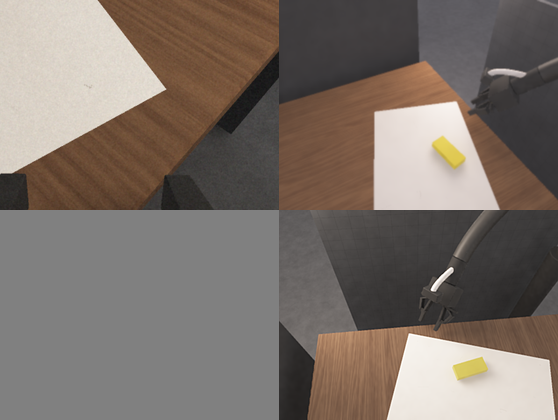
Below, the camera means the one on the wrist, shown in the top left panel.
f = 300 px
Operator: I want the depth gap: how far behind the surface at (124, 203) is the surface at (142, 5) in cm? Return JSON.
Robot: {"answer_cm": 4.8}
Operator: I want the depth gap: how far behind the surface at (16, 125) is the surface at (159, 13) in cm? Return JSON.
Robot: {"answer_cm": 3.2}
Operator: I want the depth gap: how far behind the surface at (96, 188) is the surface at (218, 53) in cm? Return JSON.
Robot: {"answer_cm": 3.2}
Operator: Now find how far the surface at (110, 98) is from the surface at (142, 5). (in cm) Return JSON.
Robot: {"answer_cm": 5.9}
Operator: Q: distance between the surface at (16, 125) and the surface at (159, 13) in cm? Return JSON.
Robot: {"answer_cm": 9.4}
